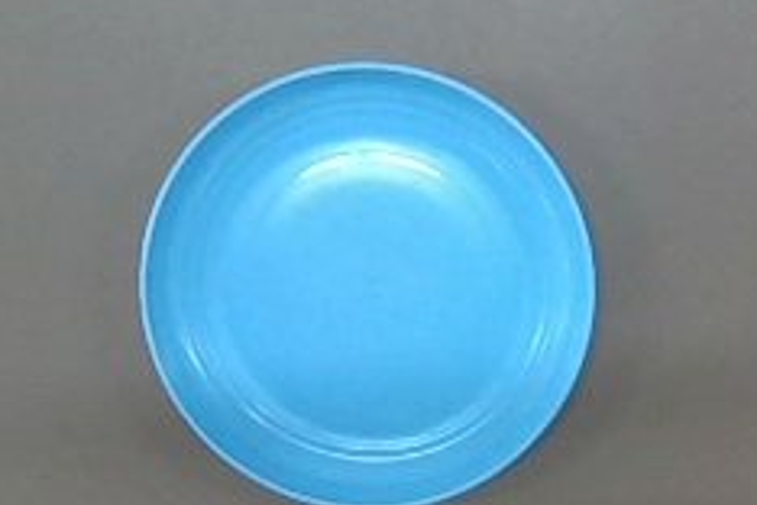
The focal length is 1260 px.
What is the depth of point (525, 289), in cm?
56.7
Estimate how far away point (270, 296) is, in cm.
56.4
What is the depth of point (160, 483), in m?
0.58
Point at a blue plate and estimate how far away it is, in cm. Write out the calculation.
Position in the image: (370, 273)
Endpoints: (207, 126), (527, 446)
Size in the image = √((527 - 207)² + (446 - 126)²) = 453 px
Real size ≈ 19.8 cm
Distance from the camera = focal length × real size / size in the image = 1260 × 19.8 / 453 = 55.1 cm
